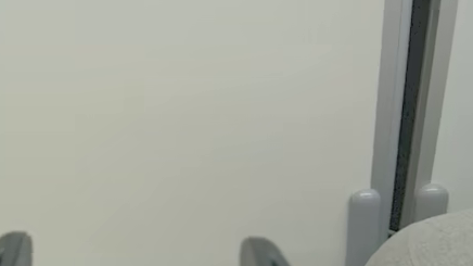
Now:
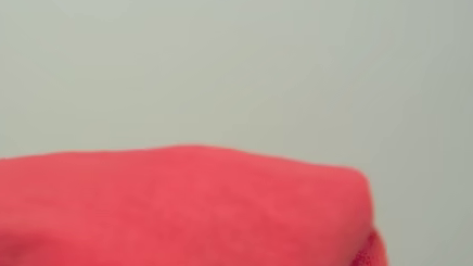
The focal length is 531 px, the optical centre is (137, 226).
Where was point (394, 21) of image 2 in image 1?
out of view
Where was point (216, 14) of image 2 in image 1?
out of view
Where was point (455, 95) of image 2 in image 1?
out of view
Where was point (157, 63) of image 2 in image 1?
out of view
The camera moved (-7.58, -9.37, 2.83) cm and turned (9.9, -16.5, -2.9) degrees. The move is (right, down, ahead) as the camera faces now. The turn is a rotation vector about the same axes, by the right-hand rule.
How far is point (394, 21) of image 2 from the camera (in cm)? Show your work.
Match in image 1: out of view, so can't triangulate
Depth by eye ≈ 50.6 cm
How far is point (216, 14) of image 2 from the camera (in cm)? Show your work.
Match in image 1: out of view, so can't triangulate
Depth by eye ≈ 56.2 cm
